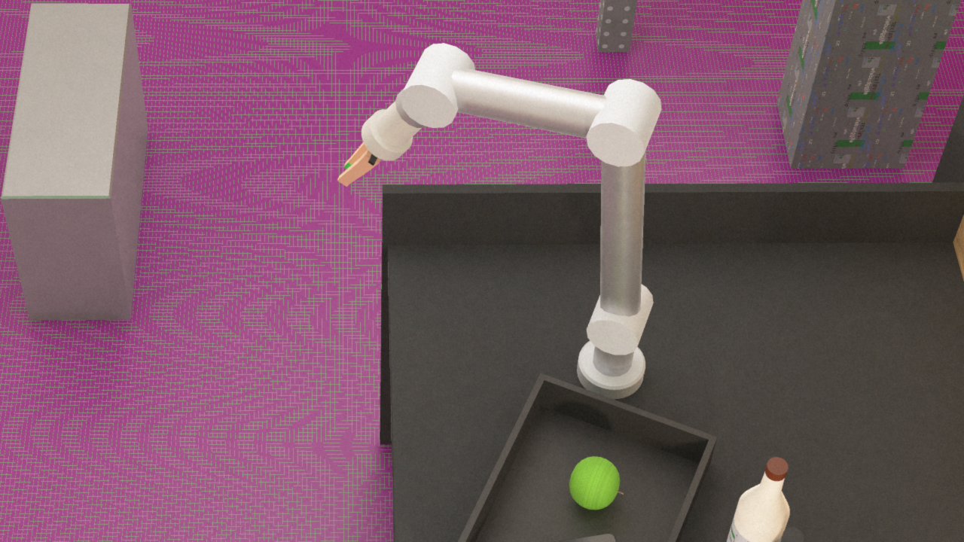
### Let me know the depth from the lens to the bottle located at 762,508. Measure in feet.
8.6 feet from the camera.

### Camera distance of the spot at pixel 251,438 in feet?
Approximately 12.0 feet.

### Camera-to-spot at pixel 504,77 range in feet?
About 8.6 feet from the camera.

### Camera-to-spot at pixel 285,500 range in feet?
Approximately 11.8 feet.

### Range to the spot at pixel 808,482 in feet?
The spot at pixel 808,482 sits about 9.6 feet away.

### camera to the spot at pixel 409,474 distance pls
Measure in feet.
Roughly 9.5 feet.

